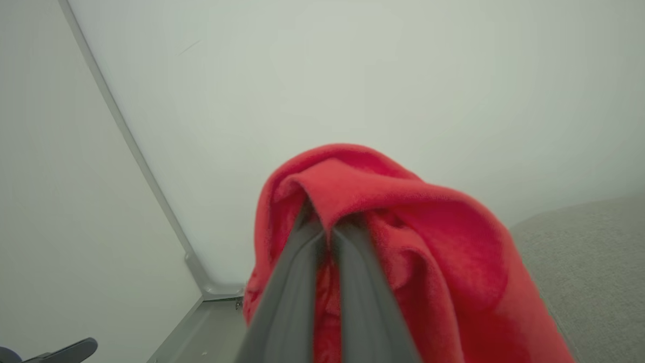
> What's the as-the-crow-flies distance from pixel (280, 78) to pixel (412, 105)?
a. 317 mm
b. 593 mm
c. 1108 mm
a. 317 mm
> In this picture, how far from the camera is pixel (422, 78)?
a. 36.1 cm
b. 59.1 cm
b. 59.1 cm
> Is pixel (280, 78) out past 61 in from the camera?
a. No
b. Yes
a. No
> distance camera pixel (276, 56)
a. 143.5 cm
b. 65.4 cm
b. 65.4 cm
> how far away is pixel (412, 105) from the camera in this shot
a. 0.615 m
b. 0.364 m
a. 0.615 m
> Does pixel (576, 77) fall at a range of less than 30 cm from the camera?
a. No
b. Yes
a. No
